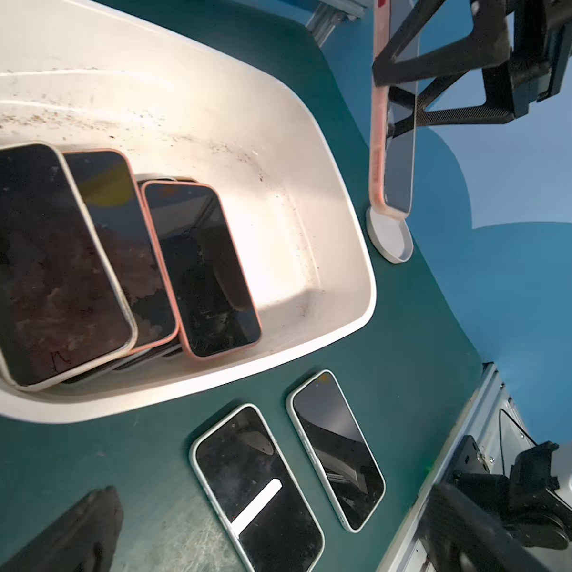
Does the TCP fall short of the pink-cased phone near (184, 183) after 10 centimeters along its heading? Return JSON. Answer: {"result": true}
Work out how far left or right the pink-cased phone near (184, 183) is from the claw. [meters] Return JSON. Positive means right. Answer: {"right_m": -0.081}
